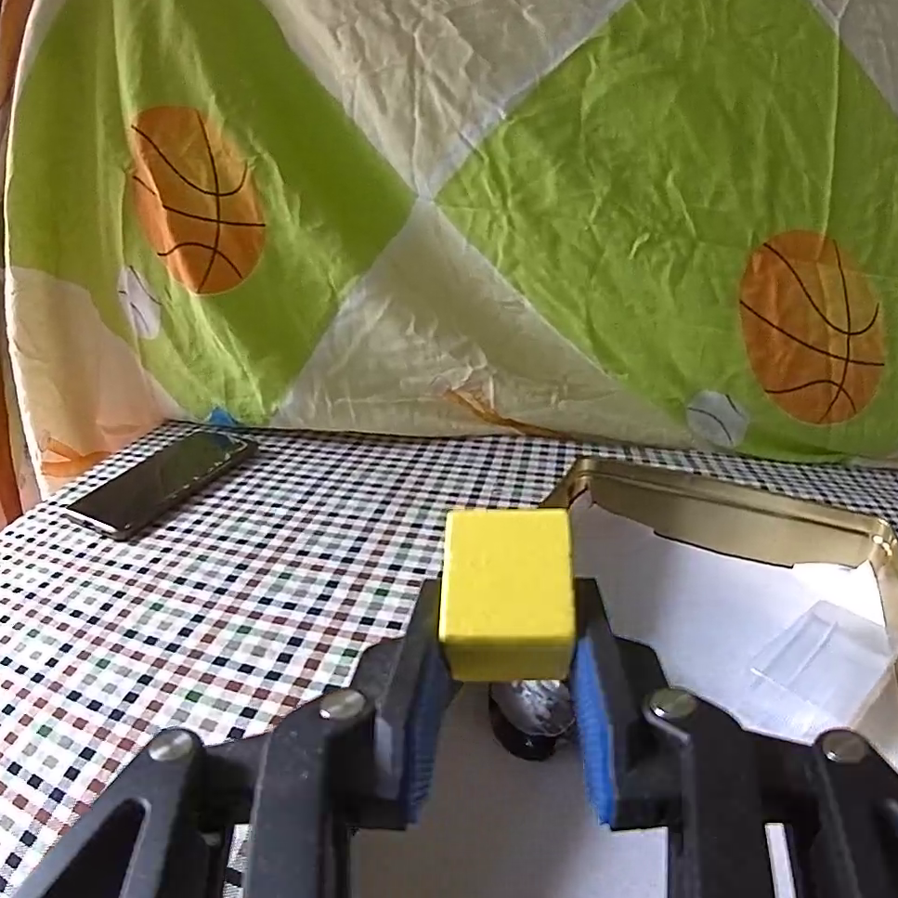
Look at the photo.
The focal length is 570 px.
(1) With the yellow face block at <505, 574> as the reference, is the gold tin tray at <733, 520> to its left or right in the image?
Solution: right
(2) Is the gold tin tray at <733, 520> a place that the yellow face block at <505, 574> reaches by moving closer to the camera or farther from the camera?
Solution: farther
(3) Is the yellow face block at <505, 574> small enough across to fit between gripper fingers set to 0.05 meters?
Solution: yes
